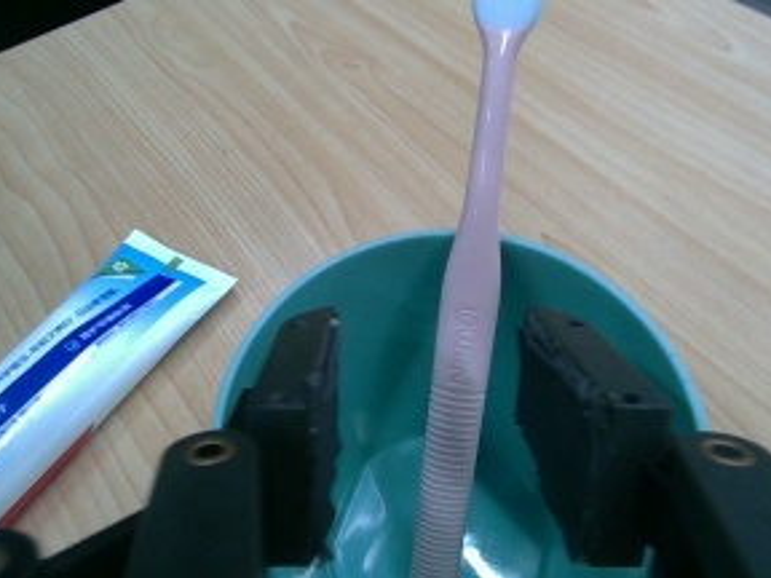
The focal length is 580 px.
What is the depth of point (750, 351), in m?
0.213
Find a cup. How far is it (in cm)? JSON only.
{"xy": [603, 287], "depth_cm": 10.2}
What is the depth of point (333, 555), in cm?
18.1
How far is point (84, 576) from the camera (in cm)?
6.5
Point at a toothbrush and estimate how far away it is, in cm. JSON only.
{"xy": [475, 242], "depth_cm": 11.5}
